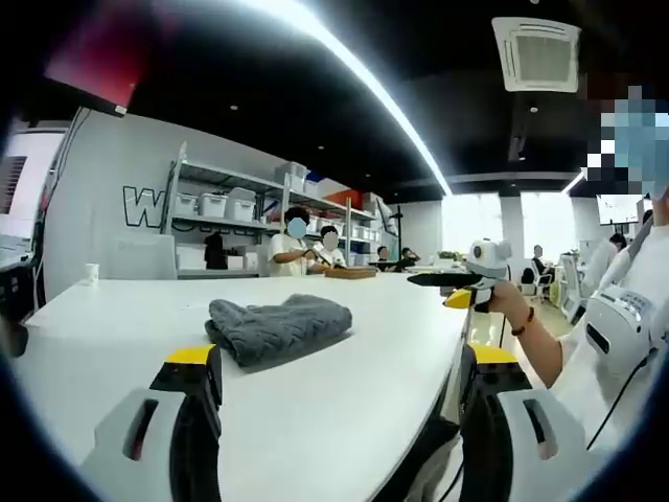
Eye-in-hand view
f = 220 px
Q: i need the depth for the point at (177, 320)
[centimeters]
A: Estimated at 36.7 cm.
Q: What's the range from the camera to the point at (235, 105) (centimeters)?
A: Maybe 202.1 cm.
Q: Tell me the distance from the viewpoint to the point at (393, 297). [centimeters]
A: 80.3 cm from the camera.
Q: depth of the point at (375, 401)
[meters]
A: The point at (375, 401) sits about 0.195 m away.
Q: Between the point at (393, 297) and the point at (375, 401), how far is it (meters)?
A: About 0.631 m.
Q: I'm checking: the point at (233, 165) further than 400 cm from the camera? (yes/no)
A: No
